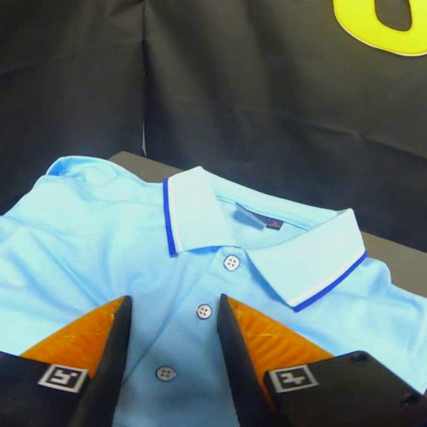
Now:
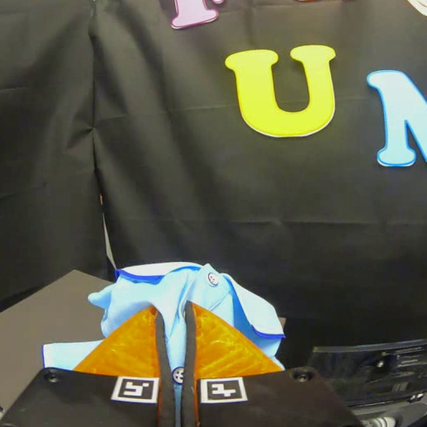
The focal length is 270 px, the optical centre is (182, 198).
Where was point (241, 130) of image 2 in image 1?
[333, 29]
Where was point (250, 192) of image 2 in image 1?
[332, 97]
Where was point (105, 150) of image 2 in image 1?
[158, 22]
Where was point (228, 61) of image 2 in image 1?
out of view
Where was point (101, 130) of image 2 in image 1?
[155, 1]
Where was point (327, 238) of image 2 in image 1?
[401, 169]
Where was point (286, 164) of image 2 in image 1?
[377, 77]
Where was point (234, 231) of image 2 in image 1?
[303, 138]
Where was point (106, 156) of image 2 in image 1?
[158, 27]
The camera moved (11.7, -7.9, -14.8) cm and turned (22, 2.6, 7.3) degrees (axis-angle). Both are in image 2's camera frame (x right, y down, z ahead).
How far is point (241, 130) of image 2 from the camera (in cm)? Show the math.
Same point in image 1: (333, 29)
Lens distortion: too large to triangulate
Depth by eye: about 76.4 cm
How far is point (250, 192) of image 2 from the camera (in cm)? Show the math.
Same point in image 1: (332, 97)
Lens distortion: too large to triangulate
Depth by eye: about 79.5 cm
